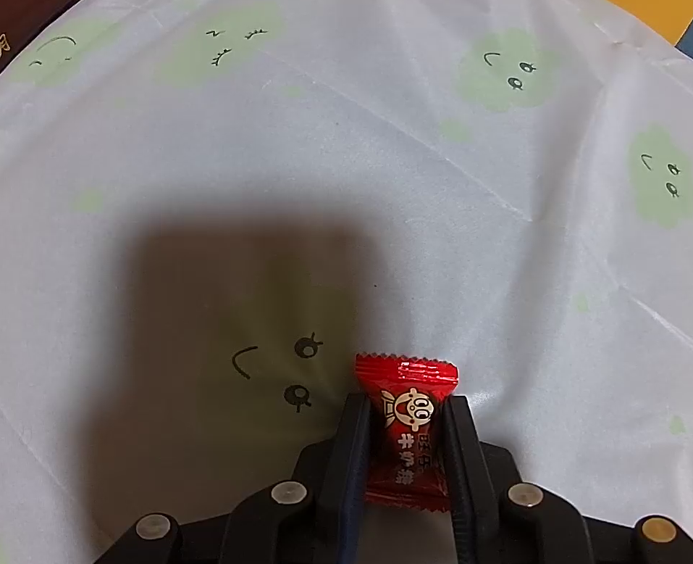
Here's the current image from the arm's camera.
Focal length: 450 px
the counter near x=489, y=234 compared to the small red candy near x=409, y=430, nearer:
the small red candy
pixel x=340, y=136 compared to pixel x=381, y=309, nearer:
pixel x=381, y=309
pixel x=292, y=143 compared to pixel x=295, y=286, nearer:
pixel x=295, y=286
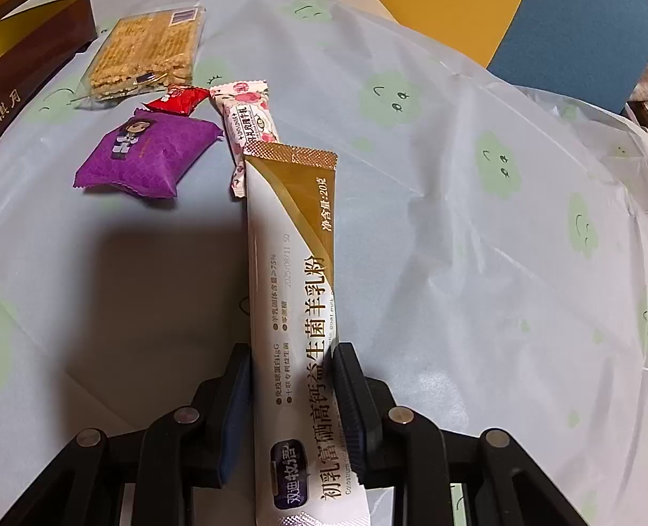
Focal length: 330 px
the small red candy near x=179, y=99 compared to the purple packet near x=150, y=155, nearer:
the purple packet
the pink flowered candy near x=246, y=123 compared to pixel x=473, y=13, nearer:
the pink flowered candy near x=246, y=123
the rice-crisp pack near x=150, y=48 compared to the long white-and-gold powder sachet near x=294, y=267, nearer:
the long white-and-gold powder sachet
